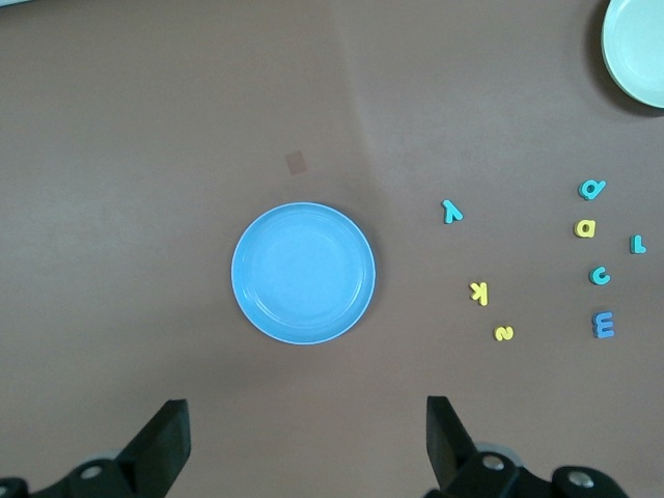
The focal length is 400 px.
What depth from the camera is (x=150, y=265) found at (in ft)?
1.898

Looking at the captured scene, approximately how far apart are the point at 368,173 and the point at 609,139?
0.339 m

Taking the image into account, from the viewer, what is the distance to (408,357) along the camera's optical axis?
1.932ft

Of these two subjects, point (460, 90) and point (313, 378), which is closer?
point (460, 90)

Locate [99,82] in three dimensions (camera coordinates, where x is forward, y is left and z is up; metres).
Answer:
(0.553, 0.328, 0.238)

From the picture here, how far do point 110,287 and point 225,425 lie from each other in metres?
0.266

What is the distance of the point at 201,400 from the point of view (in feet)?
1.962

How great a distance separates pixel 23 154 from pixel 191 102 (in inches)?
9.91

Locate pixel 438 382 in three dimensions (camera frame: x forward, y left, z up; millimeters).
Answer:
(592, -152, -190)

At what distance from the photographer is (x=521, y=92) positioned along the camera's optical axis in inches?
21.68

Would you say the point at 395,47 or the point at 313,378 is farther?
the point at 313,378

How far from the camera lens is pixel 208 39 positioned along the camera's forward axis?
0.546 m

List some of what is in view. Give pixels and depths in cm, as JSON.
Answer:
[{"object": "blue plate", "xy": [303, 272], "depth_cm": 57.2}]

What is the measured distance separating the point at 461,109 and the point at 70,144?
21.66 inches

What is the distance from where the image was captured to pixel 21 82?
0.554 metres

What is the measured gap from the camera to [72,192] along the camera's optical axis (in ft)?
1.867

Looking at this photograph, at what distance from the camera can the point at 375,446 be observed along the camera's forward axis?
1.979 ft
